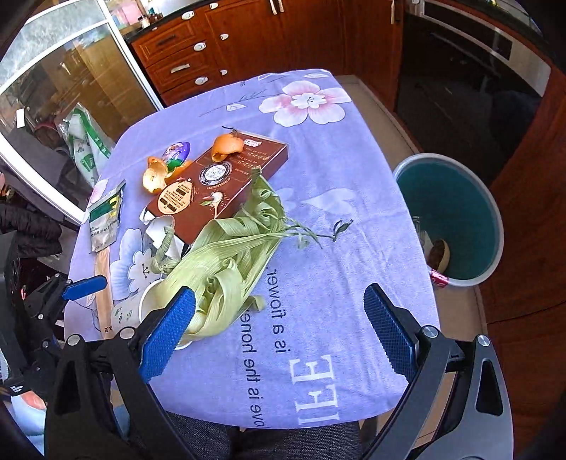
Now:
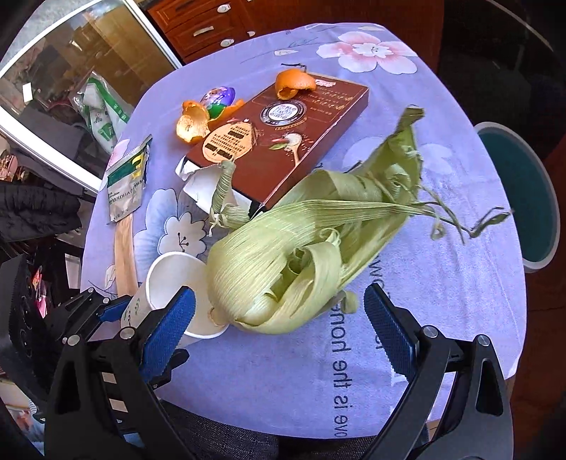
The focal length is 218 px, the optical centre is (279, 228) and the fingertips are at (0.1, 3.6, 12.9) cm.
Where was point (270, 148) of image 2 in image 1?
[200, 204]
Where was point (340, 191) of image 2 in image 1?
[227, 232]
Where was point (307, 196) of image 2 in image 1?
[209, 240]
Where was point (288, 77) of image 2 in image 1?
[219, 144]
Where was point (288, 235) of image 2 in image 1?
[202, 270]
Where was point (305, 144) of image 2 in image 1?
[223, 201]
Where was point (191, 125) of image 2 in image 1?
[154, 176]
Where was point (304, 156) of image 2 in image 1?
[221, 211]
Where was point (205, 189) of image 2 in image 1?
[160, 232]
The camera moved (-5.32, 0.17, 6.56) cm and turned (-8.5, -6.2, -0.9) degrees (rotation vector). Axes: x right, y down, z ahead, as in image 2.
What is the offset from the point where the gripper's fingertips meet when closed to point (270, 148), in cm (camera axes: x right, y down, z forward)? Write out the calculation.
In image 1: (200, 204)
Lens distortion: too large to triangulate
Estimated depth ≈ 16.2 cm
Right of the camera ≈ -0.8 cm
Down from the camera ≈ -6.2 cm
Offset = (right, down, depth) − fingertips = (-0.8, -6.2, 16.2) − (0.1, 3.6, 12.9) = (-0.9, -9.8, 3.3) cm
Would closing now pinch that exact spot? no
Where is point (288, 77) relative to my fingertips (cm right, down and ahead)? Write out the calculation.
In image 1: (219, 144)
Lens distortion: too large to triangulate
Estimated depth ≈ 17.2 cm
Right of the camera ≈ 0.8 cm
Down from the camera ≈ -14.4 cm
Offset = (right, down, depth) − fingertips = (0.8, -14.4, 17.2) − (0.1, 3.6, 12.9) = (0.7, -18.0, 4.3) cm
Would closing now pinch that exact spot? no
